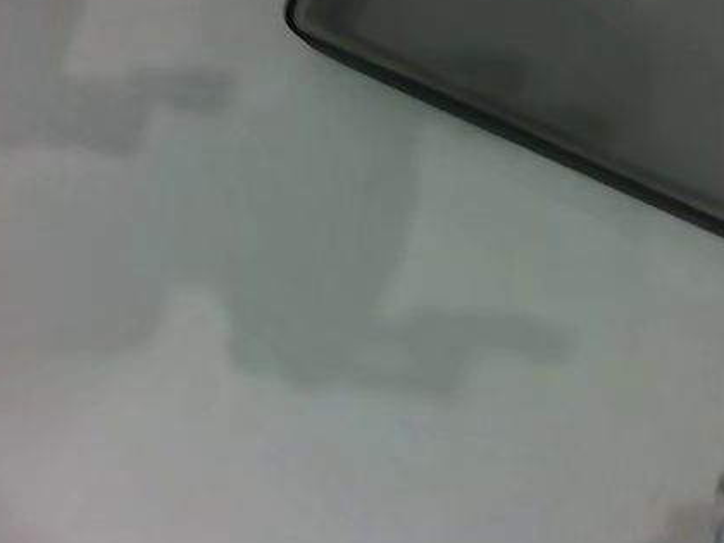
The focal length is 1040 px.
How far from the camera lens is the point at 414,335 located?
0.850ft

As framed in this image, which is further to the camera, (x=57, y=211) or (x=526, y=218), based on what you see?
(x=57, y=211)

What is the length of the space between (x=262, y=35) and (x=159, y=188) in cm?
5.1

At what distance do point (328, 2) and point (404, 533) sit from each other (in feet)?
0.448

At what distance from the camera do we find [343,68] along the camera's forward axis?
280 millimetres

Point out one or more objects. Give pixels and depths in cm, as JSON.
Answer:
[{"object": "case", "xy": [630, 37], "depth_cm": 25.1}]

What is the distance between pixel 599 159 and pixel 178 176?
11.6 centimetres

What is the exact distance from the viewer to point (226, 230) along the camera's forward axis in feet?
0.932

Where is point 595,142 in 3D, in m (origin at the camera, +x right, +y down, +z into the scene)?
(0.056, -0.031, 0.249)

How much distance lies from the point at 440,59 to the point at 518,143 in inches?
1.22

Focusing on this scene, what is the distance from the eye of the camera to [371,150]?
273 mm

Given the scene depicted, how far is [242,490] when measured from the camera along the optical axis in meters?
0.268

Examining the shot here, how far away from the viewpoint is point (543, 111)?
255 mm

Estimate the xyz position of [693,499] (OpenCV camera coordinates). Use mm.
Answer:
(73, 51, 228)

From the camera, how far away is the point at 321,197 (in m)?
0.276

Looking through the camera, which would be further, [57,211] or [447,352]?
[57,211]

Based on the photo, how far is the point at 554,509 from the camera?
0.238 metres
